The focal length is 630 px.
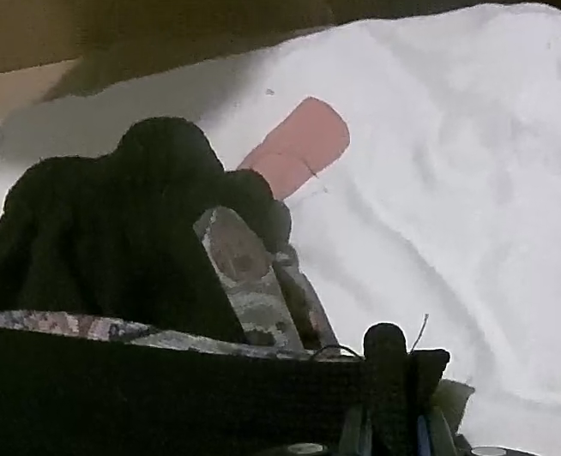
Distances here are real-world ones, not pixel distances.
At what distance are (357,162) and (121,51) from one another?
292 mm

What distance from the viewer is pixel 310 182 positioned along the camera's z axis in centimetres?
26.1

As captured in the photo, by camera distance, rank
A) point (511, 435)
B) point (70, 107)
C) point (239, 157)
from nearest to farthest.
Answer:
point (511, 435)
point (239, 157)
point (70, 107)

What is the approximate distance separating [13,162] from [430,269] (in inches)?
12.03

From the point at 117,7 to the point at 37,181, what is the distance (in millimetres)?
256

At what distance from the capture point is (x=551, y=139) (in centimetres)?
21.2

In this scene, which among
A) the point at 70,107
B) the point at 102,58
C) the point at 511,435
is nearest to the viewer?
the point at 511,435

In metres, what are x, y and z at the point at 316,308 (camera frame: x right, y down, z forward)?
(0.012, 0.027, 0.215)

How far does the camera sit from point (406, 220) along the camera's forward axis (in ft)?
0.743

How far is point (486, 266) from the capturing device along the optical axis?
200 millimetres

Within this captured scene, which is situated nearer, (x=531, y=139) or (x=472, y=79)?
(x=531, y=139)

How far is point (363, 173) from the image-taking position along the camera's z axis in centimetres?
25.1

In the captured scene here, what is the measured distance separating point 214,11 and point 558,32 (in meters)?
0.234

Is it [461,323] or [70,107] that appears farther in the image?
[70,107]

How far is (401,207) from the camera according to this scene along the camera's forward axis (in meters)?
0.231

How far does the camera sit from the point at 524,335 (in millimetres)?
179

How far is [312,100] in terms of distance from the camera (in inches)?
11.72

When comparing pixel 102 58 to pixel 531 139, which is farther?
pixel 102 58

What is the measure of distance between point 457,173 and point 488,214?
0.079 feet

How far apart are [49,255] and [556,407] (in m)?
0.171

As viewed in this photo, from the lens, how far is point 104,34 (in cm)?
48.7

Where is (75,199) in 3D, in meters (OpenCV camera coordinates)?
(-0.074, -0.011, 0.224)

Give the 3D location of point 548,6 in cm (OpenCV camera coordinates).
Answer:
(11.6, -10.2, 25.8)
